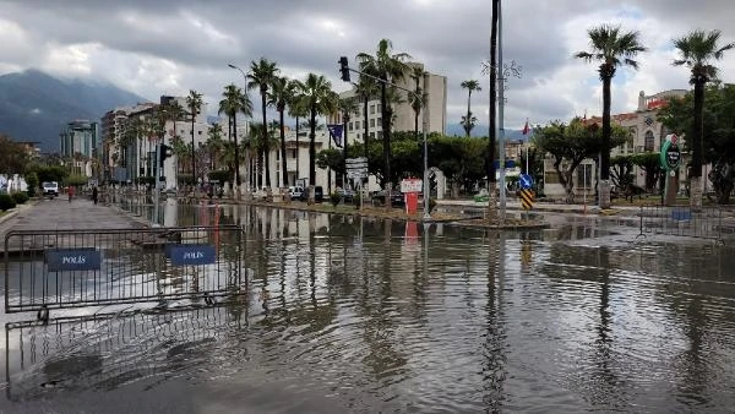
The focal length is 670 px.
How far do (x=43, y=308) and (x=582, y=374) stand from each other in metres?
7.84

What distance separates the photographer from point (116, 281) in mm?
14008

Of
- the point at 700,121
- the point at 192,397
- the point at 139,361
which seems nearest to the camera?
the point at 192,397

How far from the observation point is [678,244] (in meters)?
23.0

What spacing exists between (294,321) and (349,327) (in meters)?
0.93

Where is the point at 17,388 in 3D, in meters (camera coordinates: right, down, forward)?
(-3.53, 1.84, 6.80)

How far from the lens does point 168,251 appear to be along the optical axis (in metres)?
11.4

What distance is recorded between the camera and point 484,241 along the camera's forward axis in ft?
79.7

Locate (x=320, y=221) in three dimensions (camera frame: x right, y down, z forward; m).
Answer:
(-2.77, 0.83, 39.50)

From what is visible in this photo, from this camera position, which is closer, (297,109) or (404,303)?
(404,303)

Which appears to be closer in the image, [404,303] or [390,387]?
[390,387]

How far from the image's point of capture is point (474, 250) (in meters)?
21.0

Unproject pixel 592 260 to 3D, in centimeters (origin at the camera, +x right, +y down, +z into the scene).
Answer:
(609, 144, 1825)

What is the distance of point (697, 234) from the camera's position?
27.1 metres

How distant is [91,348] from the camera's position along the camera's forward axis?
332 inches

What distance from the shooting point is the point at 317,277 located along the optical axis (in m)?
14.8

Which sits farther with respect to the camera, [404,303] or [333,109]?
[333,109]

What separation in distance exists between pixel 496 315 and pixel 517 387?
3.61m

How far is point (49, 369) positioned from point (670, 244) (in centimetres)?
2088

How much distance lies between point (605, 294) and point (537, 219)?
25.8 m

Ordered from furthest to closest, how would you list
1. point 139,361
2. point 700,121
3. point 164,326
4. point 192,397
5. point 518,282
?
point 700,121
point 518,282
point 164,326
point 139,361
point 192,397

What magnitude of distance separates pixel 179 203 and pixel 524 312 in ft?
230

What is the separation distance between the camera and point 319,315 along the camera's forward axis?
34.4 feet
